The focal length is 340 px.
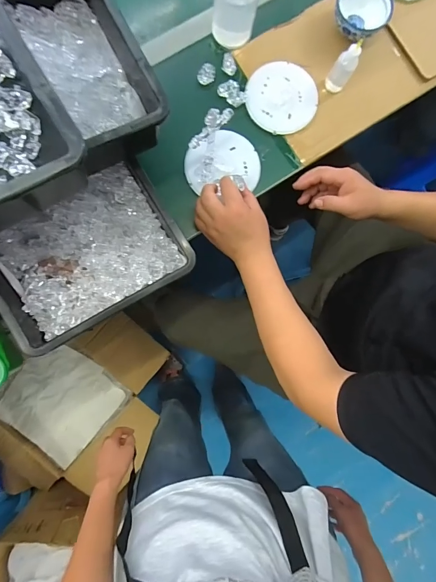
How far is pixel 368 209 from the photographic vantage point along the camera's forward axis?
0.582 metres

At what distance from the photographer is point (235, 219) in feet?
1.776

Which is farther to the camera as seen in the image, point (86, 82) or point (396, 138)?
point (396, 138)

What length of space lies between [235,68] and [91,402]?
961 millimetres

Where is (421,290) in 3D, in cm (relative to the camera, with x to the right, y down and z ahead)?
(30.7, -0.1, 50.7)

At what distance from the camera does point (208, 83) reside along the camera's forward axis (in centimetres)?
61.5

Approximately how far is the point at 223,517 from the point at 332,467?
44.85 inches

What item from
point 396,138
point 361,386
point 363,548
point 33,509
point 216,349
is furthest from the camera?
point 396,138

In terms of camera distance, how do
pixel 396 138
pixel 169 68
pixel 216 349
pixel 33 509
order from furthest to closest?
pixel 396 138 > pixel 33 509 > pixel 216 349 > pixel 169 68

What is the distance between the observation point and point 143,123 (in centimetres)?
41.9

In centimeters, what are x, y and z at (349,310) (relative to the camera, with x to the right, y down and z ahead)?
(24.1, 3.6, 61.8)

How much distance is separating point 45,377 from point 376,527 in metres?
1.451

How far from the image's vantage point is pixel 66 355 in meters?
1.026

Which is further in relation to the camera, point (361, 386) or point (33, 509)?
point (33, 509)

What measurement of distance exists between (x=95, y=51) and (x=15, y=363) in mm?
473

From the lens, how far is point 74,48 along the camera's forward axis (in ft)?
1.520

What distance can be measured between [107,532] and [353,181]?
0.634 m

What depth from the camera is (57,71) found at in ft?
1.479

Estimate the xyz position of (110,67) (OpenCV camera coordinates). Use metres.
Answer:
(-0.155, -0.323, 0.487)

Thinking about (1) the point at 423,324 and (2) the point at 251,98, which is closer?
(1) the point at 423,324

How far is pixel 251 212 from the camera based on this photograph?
548 mm

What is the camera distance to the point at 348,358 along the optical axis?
56.7cm

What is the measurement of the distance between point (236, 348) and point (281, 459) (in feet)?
0.769
